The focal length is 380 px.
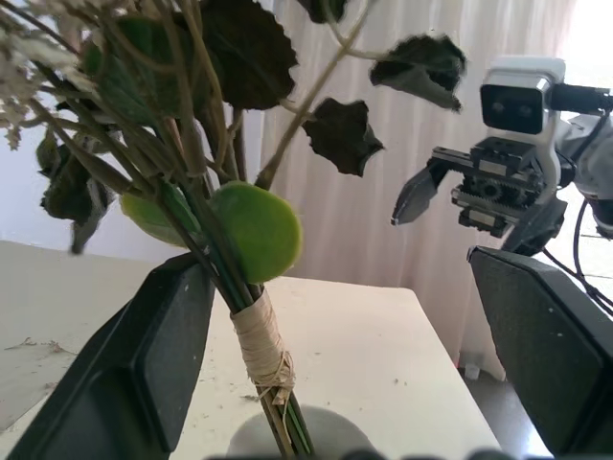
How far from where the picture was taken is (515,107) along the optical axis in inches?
9.84

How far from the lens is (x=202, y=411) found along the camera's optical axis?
0.333 m

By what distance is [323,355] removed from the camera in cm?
45.1

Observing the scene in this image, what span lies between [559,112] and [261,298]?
0.855 feet

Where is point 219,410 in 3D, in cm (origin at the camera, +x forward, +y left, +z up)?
(33.6, 7.7, -16.0)

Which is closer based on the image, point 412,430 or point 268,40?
point 268,40

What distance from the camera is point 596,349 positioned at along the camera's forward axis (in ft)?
0.198

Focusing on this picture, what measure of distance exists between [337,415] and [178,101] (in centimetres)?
33.1

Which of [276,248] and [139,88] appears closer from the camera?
[139,88]

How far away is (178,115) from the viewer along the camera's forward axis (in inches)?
3.39

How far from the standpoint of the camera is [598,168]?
277mm

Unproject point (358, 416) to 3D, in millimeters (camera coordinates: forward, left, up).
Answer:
(346, -49, -170)

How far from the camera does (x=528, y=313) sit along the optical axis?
77 mm

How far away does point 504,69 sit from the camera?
24.6 centimetres

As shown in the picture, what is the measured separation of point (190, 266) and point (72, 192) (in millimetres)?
58

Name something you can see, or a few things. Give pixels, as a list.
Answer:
- glaring curtain (383, 191)

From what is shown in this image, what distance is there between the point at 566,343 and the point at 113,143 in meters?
0.103

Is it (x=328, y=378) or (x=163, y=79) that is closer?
(x=163, y=79)
